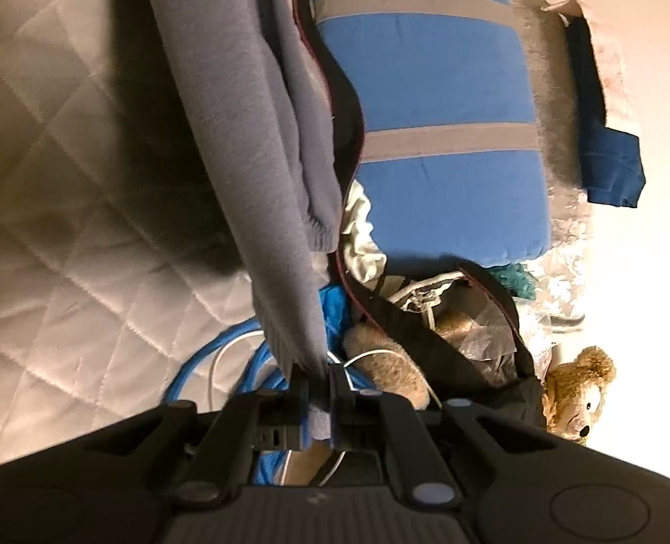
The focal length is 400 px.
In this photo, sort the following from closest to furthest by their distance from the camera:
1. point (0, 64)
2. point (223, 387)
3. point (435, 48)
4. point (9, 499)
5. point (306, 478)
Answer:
point (9, 499), point (0, 64), point (223, 387), point (306, 478), point (435, 48)

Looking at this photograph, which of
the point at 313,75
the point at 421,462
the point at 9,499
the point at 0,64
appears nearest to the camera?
the point at 9,499

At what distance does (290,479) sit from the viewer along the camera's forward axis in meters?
0.351

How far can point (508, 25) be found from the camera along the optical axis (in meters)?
0.518

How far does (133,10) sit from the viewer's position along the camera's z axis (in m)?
0.175

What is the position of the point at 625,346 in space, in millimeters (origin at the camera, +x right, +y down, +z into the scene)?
(669, 165, 737)

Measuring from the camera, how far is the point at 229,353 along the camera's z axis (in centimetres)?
28.8

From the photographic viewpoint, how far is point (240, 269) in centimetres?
30.7

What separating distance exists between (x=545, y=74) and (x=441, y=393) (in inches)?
23.36

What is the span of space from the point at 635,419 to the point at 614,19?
99.5 centimetres

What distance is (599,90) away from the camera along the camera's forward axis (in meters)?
0.532

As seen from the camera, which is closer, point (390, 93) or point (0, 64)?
point (0, 64)

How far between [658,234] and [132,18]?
3.147 ft

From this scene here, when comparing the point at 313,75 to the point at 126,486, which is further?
the point at 313,75

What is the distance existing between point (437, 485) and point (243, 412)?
4.7 cm

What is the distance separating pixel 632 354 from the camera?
0.733 metres

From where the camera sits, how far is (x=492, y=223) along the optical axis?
0.562 meters

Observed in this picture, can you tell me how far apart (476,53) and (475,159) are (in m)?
0.165

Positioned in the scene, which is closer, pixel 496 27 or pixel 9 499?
pixel 9 499

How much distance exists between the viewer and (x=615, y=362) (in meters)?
0.752

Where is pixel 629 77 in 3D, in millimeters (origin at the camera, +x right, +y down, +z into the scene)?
(549, -360, 530)

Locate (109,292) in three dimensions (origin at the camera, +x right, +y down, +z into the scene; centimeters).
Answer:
(-11.1, 1.0, 17.7)

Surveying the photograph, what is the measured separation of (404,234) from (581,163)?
369 millimetres
